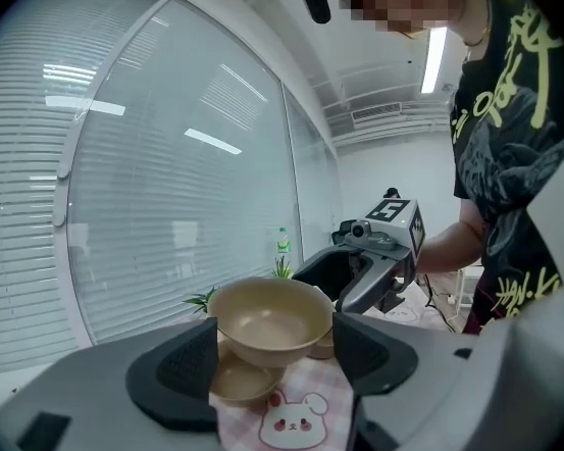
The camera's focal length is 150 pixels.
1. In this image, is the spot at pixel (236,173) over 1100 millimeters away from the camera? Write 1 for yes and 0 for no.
0
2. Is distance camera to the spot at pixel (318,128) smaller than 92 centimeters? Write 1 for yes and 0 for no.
0
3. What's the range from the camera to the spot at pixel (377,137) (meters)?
about 2.609 meters
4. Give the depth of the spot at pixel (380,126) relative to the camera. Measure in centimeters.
about 240.5 centimeters
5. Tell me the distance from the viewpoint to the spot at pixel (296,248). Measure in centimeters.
about 102.7 centimeters
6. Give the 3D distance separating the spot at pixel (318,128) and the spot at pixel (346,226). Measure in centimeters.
about 139.7 centimeters
